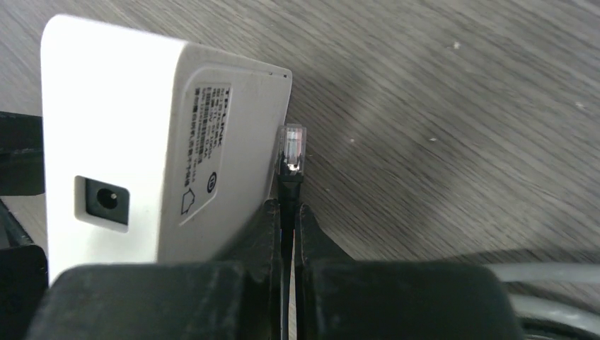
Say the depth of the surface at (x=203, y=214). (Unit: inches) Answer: About 2.9 inches
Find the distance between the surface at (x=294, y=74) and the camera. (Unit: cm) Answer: About 14.1 centimeters
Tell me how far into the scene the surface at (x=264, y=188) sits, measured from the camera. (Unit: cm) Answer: About 13.7 centimeters
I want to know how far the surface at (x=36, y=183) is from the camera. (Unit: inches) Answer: About 3.9 inches
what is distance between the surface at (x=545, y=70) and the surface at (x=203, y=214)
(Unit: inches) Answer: About 4.7 inches
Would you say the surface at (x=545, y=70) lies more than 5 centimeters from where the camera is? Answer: Yes
